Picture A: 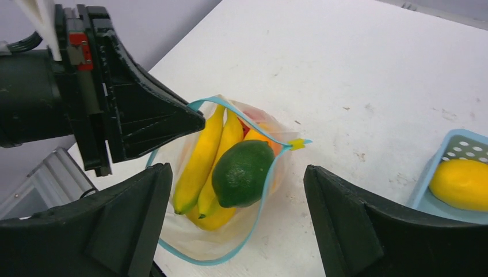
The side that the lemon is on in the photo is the right.
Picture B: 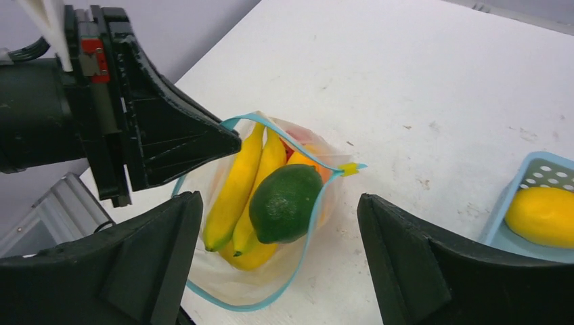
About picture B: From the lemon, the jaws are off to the left as seen in the photo.
